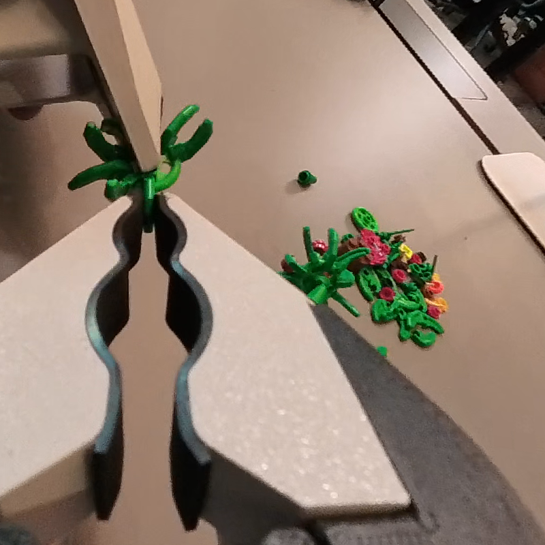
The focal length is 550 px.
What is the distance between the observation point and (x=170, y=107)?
10.96 inches

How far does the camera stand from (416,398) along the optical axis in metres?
0.09

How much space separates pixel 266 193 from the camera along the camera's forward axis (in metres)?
0.29

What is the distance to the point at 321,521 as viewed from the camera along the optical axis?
0.220 feet

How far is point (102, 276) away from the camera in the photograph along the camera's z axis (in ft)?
0.31

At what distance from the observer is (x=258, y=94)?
344mm

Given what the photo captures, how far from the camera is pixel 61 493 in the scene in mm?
65

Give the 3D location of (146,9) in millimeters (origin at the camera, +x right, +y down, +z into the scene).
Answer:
(-80, -158, 312)

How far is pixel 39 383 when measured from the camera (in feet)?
0.24

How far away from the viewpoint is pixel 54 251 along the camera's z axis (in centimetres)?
9.9
